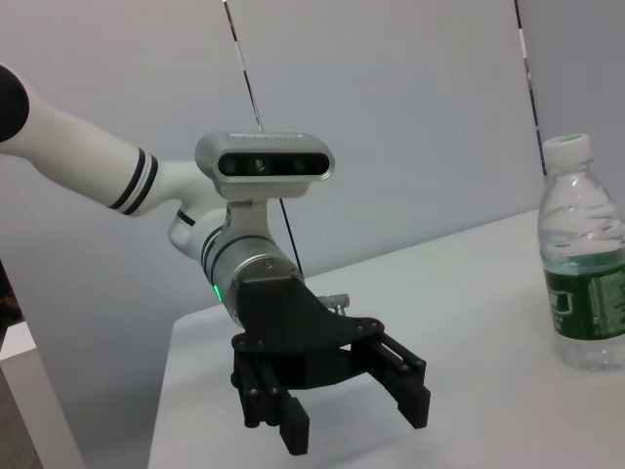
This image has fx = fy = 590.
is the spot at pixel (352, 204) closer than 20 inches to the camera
No.

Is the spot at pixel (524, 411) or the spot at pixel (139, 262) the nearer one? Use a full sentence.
In the comparison between the spot at pixel (524, 411) and the spot at pixel (139, 262), the closer to the camera is the spot at pixel (524, 411).

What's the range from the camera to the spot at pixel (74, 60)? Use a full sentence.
The spot at pixel (74, 60) lies at roughly 30.8 inches from the camera.

